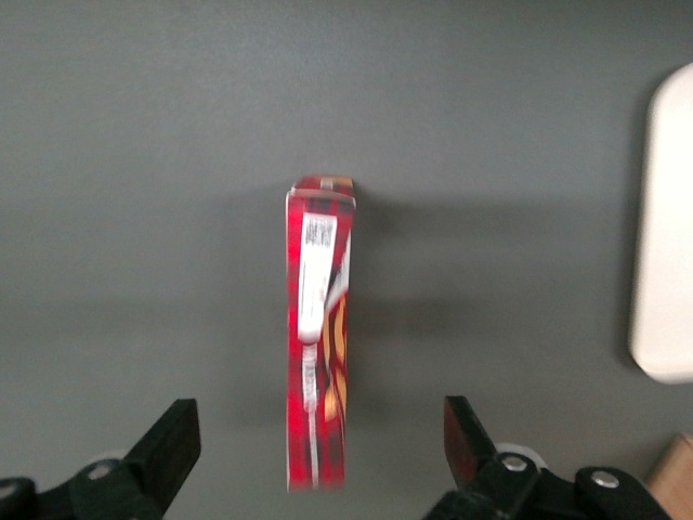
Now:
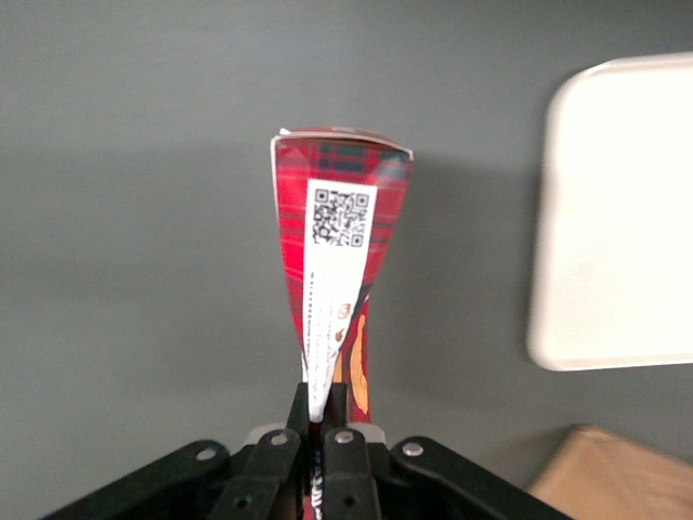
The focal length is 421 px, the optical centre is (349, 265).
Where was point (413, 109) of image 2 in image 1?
[503, 121]
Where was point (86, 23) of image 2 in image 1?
[188, 51]
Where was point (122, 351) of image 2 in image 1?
[202, 378]
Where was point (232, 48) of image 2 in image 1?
[328, 68]
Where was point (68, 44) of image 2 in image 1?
[170, 72]
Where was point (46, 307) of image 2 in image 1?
[127, 334]
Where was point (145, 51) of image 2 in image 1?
[243, 74]
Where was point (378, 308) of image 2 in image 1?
[466, 321]
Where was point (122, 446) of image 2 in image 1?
[196, 481]
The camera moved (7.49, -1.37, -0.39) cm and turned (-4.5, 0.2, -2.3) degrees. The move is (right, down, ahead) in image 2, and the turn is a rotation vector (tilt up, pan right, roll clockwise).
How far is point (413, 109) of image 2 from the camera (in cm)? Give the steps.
Same point in image 1: (503, 121)
Lens distortion: small
Without the rotation = (503, 121) rotated by (4.5, -0.2, 2.3) degrees = (512, 90)
Parallax in x = 512 − 413 = 99 px
Pixels from centre = 512 − 349 = 163 px
Depth = (focal length × move right − pixels from centre × move ahead) ÷ parallax = (421 × 7.49 − 163 × (-0.39)) ÷ 99 = (3153.29 − (-63.57)) ÷ 99 = 3216.86 ÷ 99 = 32.5 cm
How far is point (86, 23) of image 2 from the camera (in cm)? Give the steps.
Same point in image 1: (188, 51)
Lens distortion: small
Without the rotation = (188, 51) rotated by (4.5, -0.2, 2.3) degrees = (189, 0)
Parallax in x = 189 − 86 = 103 px
Pixels from centre = 189 − 349 = -160 px
Depth = (focal length × move right − pixels from centre × move ahead) ÷ parallax = (421 × 7.49 − (-160) × (-0.39)) ÷ 103 = (3153.29 − 62.4) ÷ 103 = 3090.89 ÷ 103 = 30.0 cm
